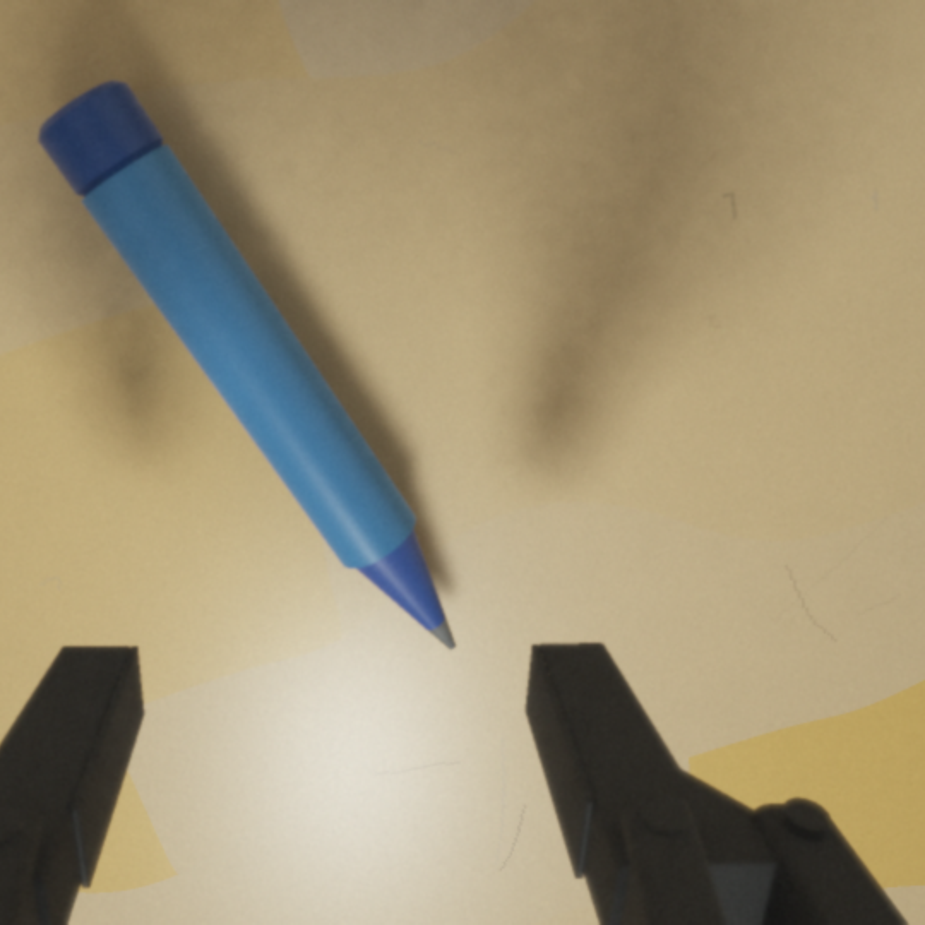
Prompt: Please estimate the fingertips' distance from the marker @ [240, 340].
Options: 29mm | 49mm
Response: 49mm

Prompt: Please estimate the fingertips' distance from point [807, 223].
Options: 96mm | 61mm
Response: 96mm

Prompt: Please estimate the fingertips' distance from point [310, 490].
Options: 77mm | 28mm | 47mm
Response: 28mm

